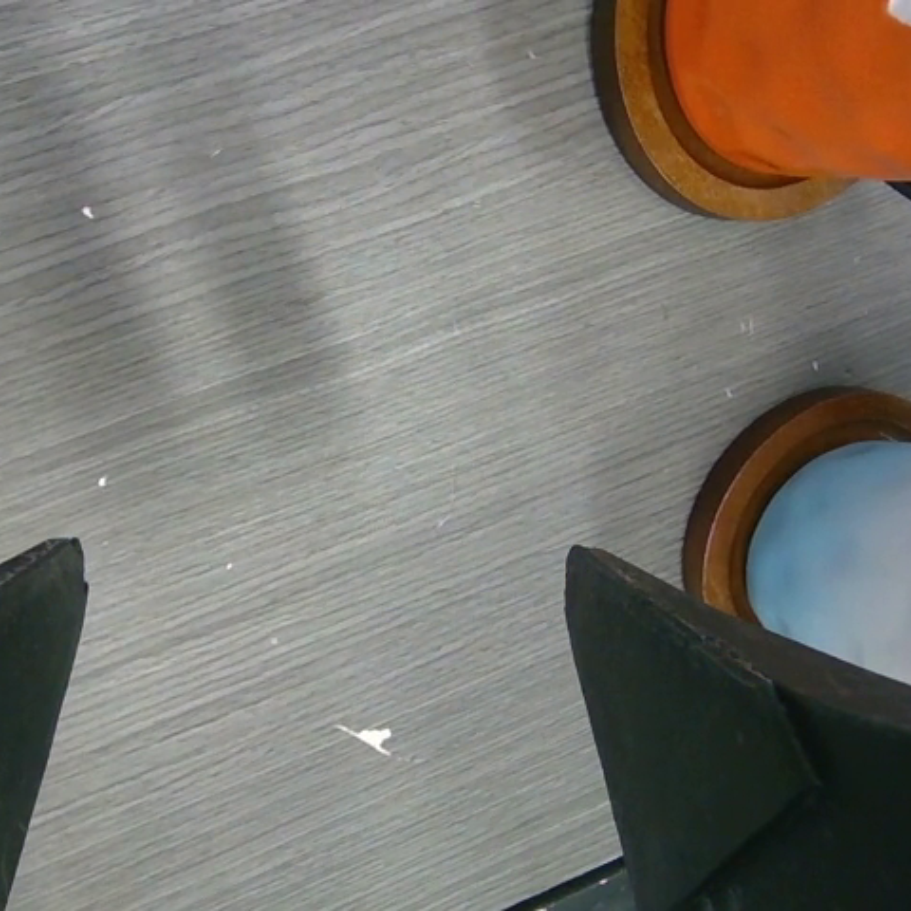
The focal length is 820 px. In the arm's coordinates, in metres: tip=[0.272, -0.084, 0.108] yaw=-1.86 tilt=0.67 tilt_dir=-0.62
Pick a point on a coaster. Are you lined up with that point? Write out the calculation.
Coaster: at (841, 416)
Going straight down, the gripper lands at: (247, 445)
Error right in the image ≈ 0.200 m
Error up in the image ≈ 0.001 m
Image right, in the arm's axes = (cos(yaw), sin(yaw)) = (cos(-1.86), sin(-1.86)) = (-0.285, -0.958)
Image up, in the arm's axes = (-sin(yaw), cos(yaw)) = (0.958, -0.285)
Move = error right * image right + error up * image up = 0.200 * (-0.285, -0.958) + 0.001 * (0.958, -0.285) = (-0.056, -0.192) m
New position = tip + move = (0.272, -0.084) + (-0.056, -0.192) = (0.216, -0.276) m
Distance to move = sqrt((-0.056)^2 + (-0.192)^2) = 0.200 m
Lined up (within 0.02 m)? 0.200 >= 0.02, so no
